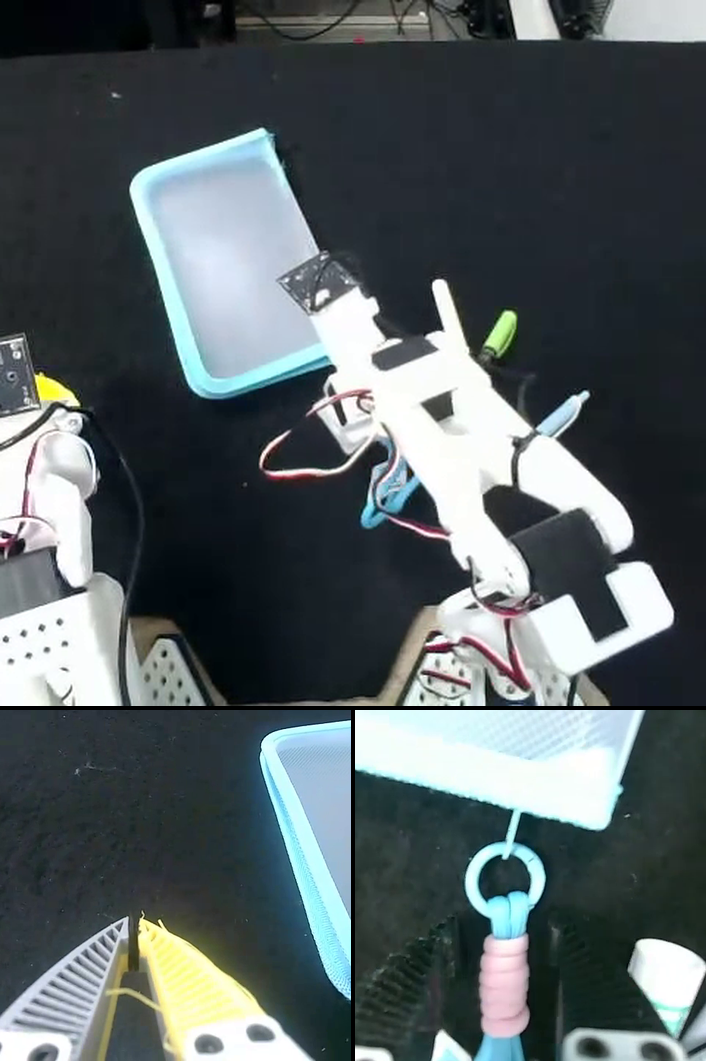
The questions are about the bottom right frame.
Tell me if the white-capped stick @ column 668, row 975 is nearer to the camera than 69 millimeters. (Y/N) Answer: N
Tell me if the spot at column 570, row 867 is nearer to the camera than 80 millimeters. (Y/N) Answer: N
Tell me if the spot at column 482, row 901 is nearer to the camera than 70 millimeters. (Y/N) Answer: N
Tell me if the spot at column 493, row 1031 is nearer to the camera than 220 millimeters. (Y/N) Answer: Y
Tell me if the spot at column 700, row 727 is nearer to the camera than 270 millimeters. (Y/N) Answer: Y
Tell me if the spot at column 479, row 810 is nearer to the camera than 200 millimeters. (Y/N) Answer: Y
